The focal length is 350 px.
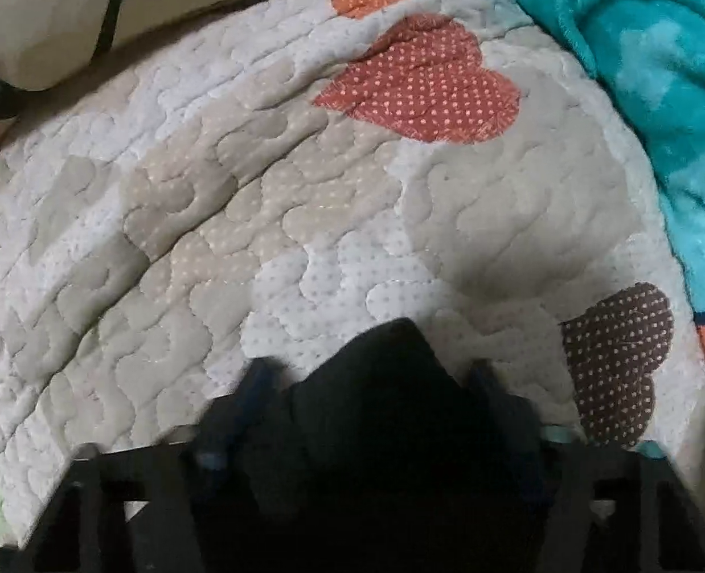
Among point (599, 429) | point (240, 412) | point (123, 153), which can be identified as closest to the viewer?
point (240, 412)

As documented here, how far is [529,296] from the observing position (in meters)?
0.124

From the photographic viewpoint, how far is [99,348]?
117 mm

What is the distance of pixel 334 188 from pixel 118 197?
0.089m

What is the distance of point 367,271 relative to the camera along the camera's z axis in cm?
12.7

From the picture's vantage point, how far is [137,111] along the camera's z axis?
14.2 centimetres

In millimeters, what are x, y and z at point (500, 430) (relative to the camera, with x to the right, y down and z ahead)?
(36, 36, 76)

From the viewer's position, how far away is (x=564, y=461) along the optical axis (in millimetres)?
63

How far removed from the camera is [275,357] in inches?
4.70

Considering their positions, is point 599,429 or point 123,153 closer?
point 599,429

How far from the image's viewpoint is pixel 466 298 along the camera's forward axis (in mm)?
125

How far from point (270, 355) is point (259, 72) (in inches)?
4.63

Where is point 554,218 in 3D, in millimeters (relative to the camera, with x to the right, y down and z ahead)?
(86, -29, 130)

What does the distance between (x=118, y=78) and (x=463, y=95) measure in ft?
0.653

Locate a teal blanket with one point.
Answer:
(700, 103)

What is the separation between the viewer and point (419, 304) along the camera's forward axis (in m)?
0.124

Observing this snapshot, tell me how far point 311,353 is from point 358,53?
0.432ft
